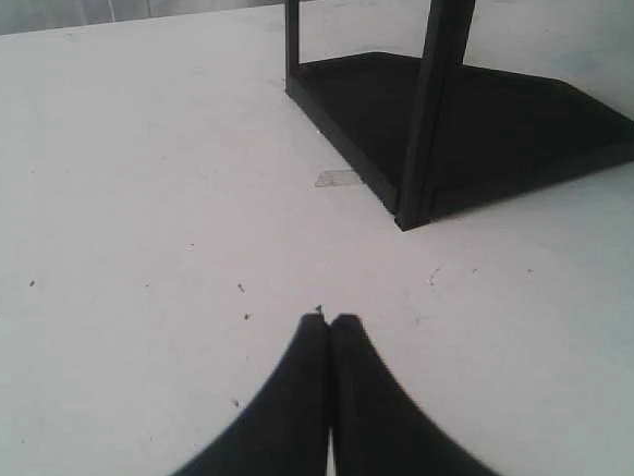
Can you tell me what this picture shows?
A dark gripper points across a pale, speckled surface toward a black frame-like structure with a flat base and upright posts.
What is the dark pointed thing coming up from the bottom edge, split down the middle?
The gripper's two fingers
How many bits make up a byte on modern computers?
Eight
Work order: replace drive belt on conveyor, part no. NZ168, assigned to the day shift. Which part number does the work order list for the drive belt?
NZ168
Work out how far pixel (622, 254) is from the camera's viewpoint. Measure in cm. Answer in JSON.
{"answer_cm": 39.2}
